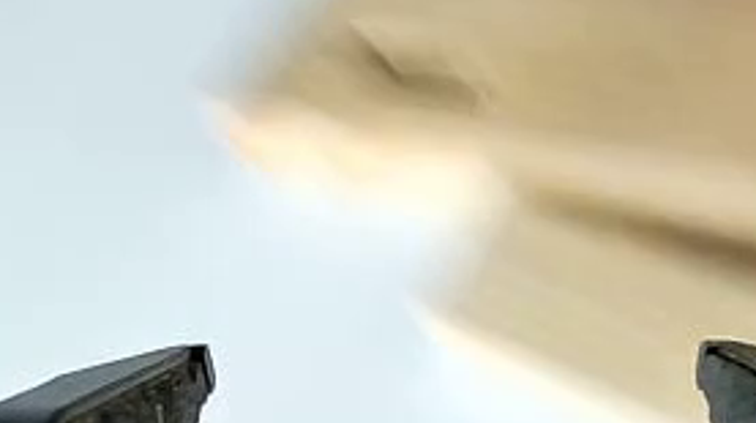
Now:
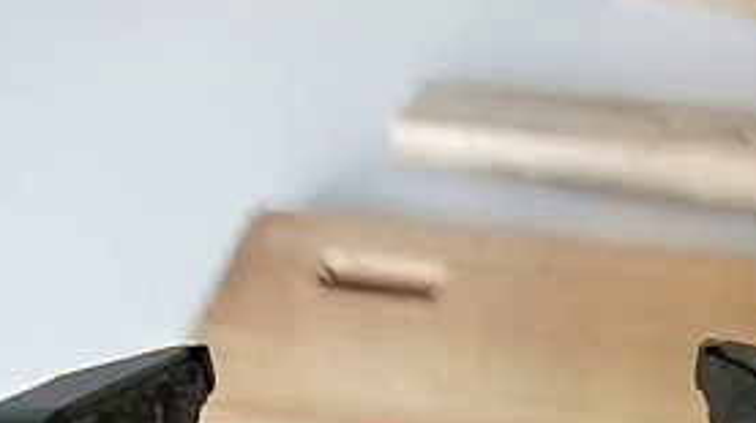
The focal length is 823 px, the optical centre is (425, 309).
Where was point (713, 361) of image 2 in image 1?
on the gripper
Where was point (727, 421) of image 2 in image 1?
on the gripper
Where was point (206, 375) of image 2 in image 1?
on the gripper
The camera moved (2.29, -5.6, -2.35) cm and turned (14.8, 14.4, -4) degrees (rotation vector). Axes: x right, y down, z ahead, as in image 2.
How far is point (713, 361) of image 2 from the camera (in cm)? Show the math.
In image 1: it moves with the camera, so can't triangulate
Depth by eye ≈ 9.9 cm
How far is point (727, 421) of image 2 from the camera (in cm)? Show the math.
In image 1: it moves with the camera, so can't triangulate
Depth by eye ≈ 9.5 cm
